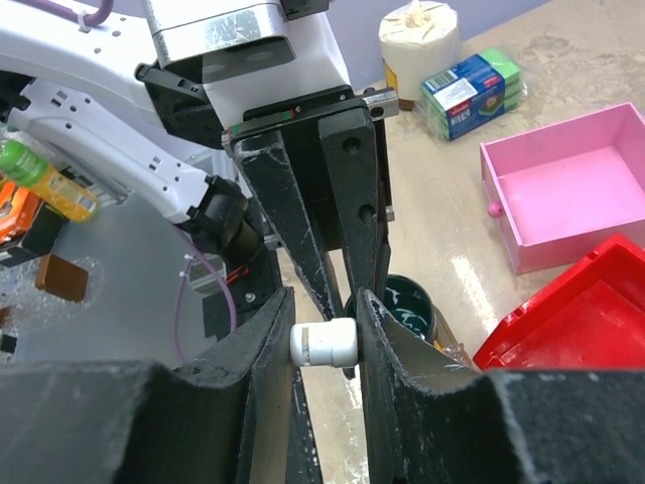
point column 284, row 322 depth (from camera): 11.0 cm
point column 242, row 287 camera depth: 57.8 cm
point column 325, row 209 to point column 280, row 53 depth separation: 5.6 cm
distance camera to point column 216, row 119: 26.6 cm
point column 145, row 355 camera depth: 58.0 cm
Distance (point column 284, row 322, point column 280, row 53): 9.7 cm
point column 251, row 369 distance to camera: 7.3 cm
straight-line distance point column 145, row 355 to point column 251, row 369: 58.5 cm
